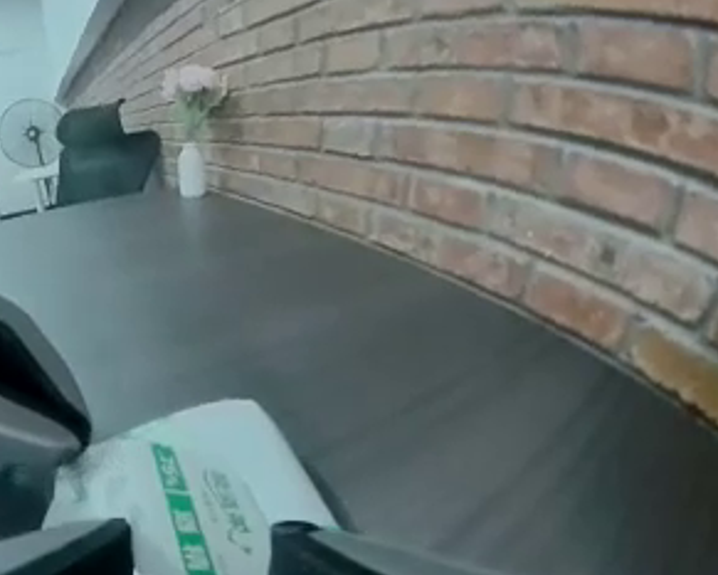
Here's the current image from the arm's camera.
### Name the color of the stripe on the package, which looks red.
The stripe on the package is green, not red.

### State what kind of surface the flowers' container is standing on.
A dark tabletop

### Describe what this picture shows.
A gripper is at a white package with green markings on a dark table beside a brick wall, with flowers in a white vase, a dark chair and a fan in the background.

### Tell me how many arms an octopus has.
An octopus has eight arms.

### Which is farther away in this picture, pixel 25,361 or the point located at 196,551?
Pixel 25,361.

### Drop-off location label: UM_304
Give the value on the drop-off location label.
UM_304

